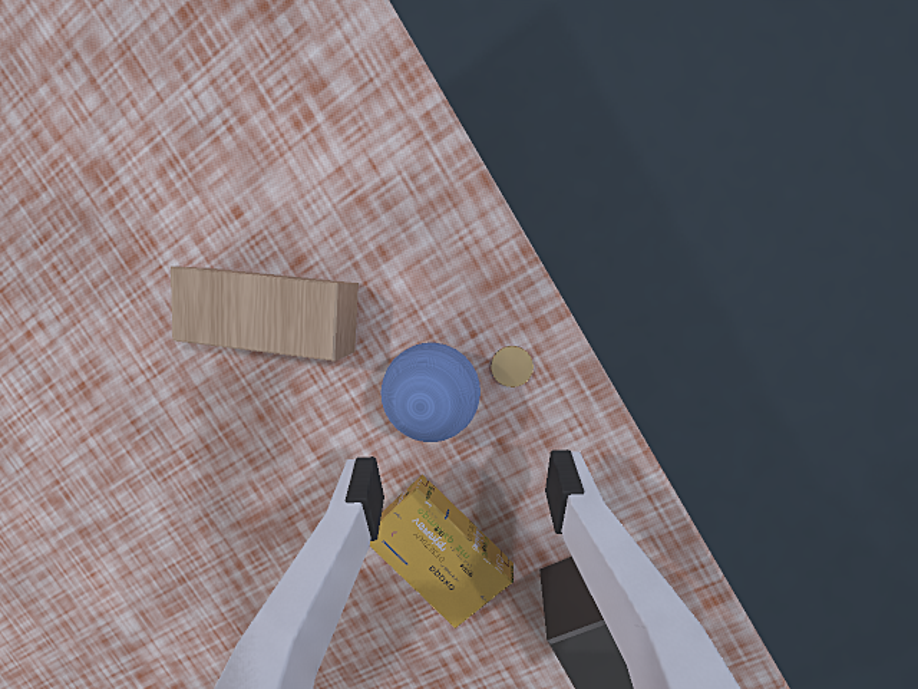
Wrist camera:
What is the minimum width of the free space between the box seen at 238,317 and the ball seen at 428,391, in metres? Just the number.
0.021

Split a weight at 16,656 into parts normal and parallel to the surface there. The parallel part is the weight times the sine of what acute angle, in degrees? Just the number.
0

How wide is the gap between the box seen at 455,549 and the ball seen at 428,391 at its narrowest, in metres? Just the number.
0.027

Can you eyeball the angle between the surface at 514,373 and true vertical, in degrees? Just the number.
90

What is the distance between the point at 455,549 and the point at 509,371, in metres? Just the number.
0.083

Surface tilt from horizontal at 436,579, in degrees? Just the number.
0

